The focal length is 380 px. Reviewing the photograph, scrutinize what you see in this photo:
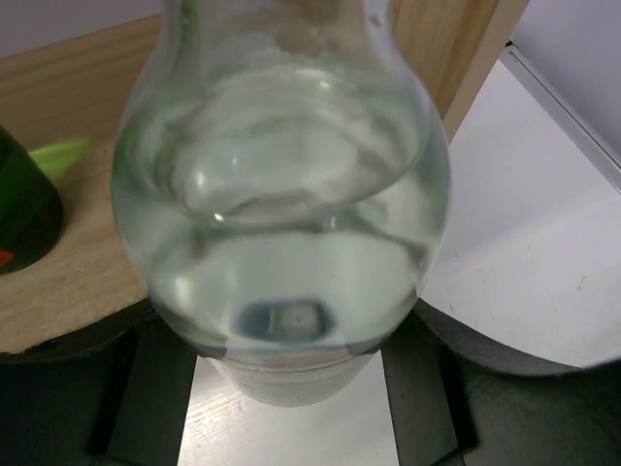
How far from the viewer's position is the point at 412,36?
15.5 cm

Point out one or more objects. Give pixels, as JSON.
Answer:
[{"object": "red-capped bottle", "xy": [281, 194]}]

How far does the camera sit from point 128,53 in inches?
9.79

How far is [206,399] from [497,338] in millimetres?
297

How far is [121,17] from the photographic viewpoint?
0.286 metres

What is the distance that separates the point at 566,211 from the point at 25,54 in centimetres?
53.8

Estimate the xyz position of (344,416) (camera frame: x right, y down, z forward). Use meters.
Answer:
(0.034, 0.171, 0.357)

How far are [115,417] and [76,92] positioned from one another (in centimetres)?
23.0

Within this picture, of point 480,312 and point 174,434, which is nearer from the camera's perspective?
point 174,434

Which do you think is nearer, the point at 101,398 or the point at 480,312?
the point at 101,398

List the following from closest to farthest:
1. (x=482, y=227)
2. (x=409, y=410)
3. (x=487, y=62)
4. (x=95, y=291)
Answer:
1. (x=409, y=410)
2. (x=487, y=62)
3. (x=95, y=291)
4. (x=482, y=227)

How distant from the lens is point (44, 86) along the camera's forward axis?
237 mm

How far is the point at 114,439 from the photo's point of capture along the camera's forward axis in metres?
0.077

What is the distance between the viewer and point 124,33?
0.838 feet

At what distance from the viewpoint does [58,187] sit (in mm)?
209

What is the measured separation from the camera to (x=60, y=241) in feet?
0.644

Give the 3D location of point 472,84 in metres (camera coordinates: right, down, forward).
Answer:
(0.066, -0.061, 0.153)

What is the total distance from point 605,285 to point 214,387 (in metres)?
0.428
